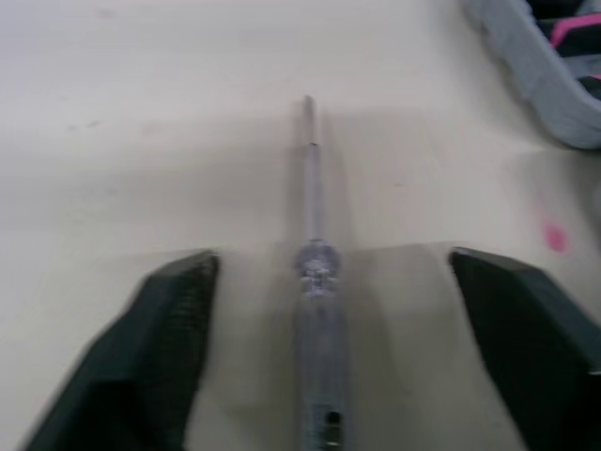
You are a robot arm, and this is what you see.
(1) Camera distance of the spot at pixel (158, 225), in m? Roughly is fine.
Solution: approx. 0.10 m
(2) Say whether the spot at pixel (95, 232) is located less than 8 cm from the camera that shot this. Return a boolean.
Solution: false
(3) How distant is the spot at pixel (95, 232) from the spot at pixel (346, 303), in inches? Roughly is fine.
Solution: approx. 3 in
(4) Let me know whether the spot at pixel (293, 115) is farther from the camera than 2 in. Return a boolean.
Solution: true
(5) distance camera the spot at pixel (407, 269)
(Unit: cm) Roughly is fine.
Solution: approx. 10 cm
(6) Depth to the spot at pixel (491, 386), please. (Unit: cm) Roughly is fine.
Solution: approx. 9 cm
